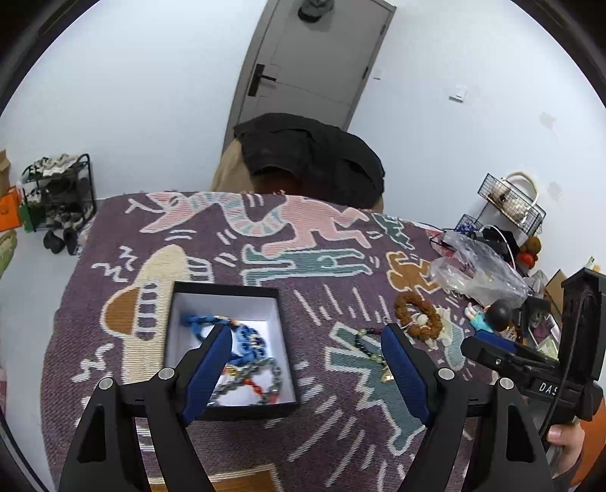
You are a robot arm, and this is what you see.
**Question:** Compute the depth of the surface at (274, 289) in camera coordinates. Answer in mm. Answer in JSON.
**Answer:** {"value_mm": 225}

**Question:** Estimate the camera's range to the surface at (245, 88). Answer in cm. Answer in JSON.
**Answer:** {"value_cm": 114.4}

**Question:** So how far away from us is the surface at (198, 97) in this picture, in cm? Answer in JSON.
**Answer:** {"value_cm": 108.5}

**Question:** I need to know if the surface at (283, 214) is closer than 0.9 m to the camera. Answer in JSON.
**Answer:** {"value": true}

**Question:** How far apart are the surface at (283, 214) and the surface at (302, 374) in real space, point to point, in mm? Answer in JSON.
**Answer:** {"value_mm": 297}

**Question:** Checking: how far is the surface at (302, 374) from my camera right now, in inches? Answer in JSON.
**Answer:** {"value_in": 8.9}

